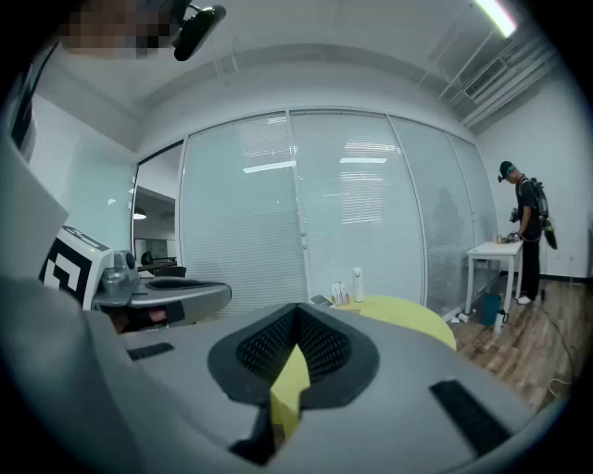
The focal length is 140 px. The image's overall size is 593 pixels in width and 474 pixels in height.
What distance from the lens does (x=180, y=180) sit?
1040mm

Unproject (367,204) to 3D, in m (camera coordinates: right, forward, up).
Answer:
(0.554, 1.019, 0.244)

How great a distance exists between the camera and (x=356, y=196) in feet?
3.362

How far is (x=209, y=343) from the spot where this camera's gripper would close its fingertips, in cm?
7.0

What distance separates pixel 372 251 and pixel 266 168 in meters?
1.070

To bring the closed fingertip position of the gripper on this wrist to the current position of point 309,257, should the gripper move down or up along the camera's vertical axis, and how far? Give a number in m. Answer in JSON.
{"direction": "down", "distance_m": 0.117}

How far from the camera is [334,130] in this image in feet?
3.489

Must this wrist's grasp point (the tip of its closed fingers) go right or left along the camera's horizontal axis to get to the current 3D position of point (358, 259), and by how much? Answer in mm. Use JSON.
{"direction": "right", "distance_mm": 471}

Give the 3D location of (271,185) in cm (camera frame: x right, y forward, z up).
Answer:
(-19.8, 104.4, 38.6)

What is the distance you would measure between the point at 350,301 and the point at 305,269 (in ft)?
1.256

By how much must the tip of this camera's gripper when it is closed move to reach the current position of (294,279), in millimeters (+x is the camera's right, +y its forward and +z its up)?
(-16, 903, -277)

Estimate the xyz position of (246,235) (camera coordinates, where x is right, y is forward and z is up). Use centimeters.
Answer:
(-39.2, 102.7, -0.5)

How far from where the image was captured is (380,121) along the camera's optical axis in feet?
3.465

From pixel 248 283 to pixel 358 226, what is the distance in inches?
37.39

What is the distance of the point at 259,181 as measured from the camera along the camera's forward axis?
1.047 metres

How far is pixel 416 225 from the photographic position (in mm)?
991

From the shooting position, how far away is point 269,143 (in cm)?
106.4

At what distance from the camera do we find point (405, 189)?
1.010m

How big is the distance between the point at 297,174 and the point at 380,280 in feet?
3.523

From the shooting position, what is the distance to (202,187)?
1052 mm

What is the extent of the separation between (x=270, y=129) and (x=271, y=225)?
2.926 feet

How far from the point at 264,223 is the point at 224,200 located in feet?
1.301
